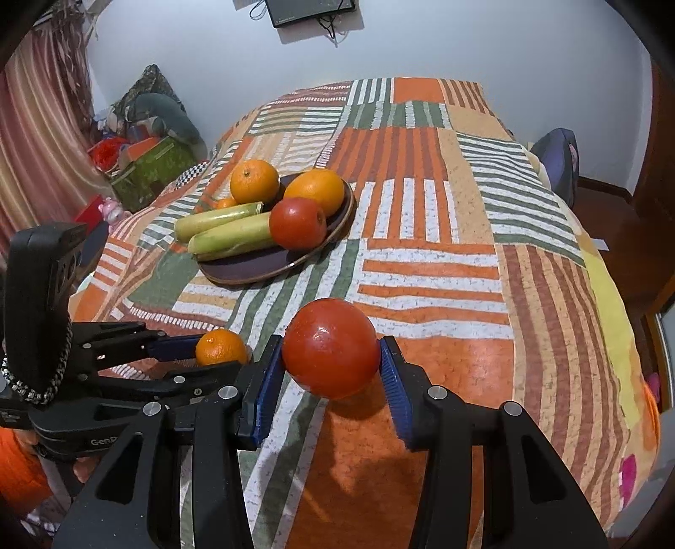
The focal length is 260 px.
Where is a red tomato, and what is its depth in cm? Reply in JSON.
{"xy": [331, 346], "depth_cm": 10.3}
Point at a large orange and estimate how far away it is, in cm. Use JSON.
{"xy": [322, 186], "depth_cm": 24.2}
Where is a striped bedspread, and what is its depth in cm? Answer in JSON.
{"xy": [460, 256], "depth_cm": 19.9}
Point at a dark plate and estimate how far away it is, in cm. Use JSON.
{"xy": [258, 265], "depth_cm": 25.5}
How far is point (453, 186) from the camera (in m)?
0.259
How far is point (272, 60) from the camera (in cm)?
96.2
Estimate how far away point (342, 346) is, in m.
0.104
